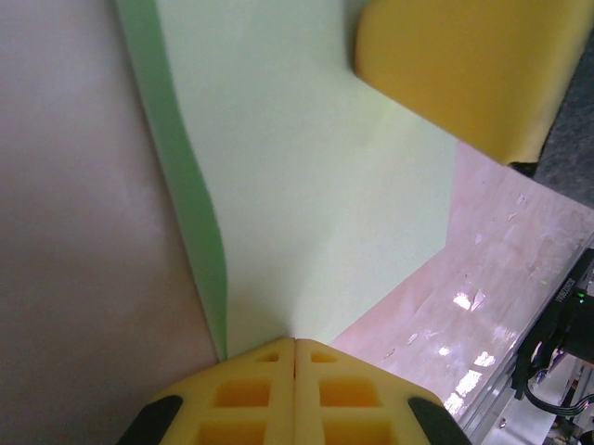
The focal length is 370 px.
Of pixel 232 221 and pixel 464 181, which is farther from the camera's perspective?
pixel 464 181

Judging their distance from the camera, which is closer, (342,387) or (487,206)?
(342,387)

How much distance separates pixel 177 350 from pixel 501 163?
6.8cm

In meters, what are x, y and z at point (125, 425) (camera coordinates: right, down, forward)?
(-0.031, 0.038, 0.068)

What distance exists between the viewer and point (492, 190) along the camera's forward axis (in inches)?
6.24

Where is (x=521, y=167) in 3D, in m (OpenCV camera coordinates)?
(0.039, -0.010, 0.061)

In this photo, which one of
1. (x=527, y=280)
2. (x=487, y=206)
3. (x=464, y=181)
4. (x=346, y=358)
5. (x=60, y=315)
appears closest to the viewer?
(x=60, y=315)

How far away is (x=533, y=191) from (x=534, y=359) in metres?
0.189

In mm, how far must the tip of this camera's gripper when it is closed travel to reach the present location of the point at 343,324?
22

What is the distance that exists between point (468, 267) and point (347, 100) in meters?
0.117

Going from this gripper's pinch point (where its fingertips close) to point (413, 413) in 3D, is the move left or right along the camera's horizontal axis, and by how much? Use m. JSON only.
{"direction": "right", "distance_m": 0.019}

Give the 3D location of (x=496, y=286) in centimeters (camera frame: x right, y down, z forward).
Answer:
(11.6, 3.5, 20.5)

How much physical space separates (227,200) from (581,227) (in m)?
0.389

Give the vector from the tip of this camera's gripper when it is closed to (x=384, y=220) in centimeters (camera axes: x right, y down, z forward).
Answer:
(2.7, -3.6, 1.3)

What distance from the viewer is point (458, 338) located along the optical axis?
7.28 inches

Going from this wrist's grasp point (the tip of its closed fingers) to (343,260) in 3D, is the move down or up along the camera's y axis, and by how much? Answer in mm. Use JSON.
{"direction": "up", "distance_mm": 25}

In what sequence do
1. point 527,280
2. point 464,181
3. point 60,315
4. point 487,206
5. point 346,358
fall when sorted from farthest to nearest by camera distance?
1. point 527,280
2. point 487,206
3. point 464,181
4. point 346,358
5. point 60,315

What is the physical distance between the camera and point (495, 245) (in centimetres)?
18.3

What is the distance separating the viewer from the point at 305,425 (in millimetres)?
57

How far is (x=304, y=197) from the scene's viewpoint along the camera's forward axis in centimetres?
8.2

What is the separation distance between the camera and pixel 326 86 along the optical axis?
76mm

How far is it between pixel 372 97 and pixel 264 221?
0.132 feet

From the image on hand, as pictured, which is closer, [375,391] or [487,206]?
[375,391]

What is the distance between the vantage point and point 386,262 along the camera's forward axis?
0.377 feet

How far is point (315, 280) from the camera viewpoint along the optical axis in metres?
0.094

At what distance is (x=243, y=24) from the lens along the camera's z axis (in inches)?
2.38

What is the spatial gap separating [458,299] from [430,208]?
68 millimetres
